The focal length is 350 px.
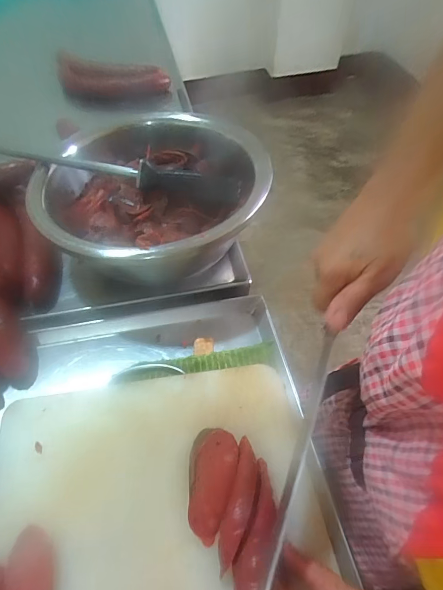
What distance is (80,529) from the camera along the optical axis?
270 millimetres

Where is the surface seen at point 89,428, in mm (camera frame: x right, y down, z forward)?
(-130, 132, 323)

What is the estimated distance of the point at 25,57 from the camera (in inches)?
27.53

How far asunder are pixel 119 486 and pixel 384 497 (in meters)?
0.21

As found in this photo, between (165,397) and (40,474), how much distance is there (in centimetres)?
13.6

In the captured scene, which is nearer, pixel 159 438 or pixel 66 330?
pixel 159 438

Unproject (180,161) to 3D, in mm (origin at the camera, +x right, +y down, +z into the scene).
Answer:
(-55, -167, 476)

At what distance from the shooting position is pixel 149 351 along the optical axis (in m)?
0.42

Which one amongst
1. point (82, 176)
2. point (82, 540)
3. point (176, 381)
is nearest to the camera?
point (82, 540)

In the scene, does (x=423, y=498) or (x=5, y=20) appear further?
(x=5, y=20)

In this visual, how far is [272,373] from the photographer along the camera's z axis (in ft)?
1.23

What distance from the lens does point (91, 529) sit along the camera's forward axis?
27.2 cm

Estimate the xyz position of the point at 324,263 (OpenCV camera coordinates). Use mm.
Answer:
(84, -24, 304)

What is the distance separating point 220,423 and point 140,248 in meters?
0.19

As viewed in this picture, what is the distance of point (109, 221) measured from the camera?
43.0cm

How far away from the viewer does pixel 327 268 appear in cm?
30.3

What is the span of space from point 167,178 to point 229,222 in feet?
0.32

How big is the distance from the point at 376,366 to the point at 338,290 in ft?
0.32

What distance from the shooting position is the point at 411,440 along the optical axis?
21.5 centimetres

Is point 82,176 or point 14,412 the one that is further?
point 82,176

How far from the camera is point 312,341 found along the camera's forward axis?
1.42 metres

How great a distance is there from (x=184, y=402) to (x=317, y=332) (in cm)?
117.5

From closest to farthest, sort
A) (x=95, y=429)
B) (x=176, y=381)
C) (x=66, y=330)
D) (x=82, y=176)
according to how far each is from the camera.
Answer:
1. (x=95, y=429)
2. (x=176, y=381)
3. (x=66, y=330)
4. (x=82, y=176)
